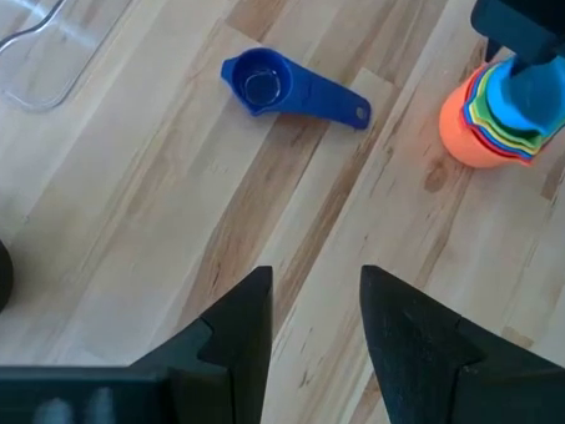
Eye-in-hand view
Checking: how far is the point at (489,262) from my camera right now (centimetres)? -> 36.7
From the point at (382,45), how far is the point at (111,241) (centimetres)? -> 29.9
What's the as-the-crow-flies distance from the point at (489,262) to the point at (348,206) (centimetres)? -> 14.2
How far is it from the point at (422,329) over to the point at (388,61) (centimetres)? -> 35.5
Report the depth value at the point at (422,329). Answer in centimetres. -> 7.0
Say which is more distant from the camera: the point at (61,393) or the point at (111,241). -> point at (111,241)
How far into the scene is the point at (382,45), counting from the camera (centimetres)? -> 37.9
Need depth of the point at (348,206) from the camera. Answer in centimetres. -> 35.7
